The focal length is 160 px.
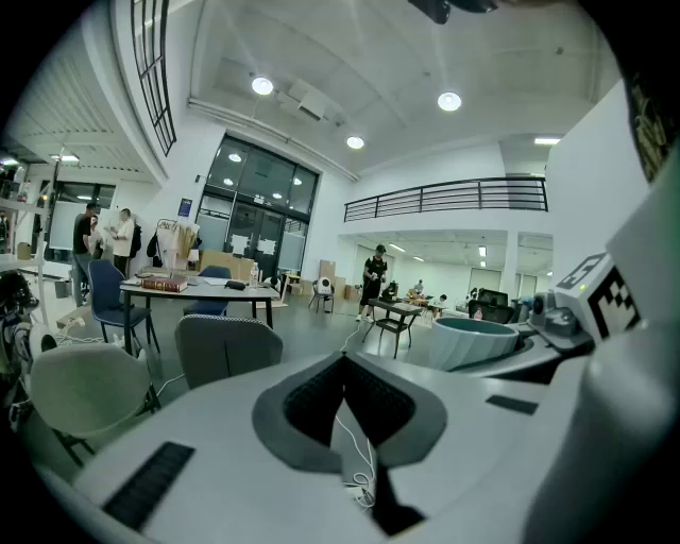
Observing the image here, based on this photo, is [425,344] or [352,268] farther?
[352,268]

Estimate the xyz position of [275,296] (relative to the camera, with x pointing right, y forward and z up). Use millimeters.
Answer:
(-535, 1263, -191)

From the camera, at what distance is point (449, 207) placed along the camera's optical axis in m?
3.327

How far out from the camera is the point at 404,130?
3.410 meters

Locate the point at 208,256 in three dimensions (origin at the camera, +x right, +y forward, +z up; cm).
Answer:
(-322.9, 328.4, 42.2)

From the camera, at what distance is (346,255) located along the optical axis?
6.613 metres

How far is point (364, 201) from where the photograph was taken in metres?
5.490

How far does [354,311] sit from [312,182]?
190.43 inches

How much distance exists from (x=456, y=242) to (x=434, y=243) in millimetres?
815

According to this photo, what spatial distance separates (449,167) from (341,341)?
4940 millimetres

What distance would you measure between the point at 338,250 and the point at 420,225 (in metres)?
3.286

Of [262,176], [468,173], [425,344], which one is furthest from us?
[262,176]

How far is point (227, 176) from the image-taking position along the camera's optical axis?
11.927ft

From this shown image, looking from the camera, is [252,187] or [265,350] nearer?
[265,350]

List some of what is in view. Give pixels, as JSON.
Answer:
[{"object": "cup", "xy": [472, 340]}]

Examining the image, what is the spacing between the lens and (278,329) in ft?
7.268

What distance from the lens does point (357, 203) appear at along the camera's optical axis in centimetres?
577.1

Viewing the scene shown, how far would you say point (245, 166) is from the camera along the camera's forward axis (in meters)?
3.905
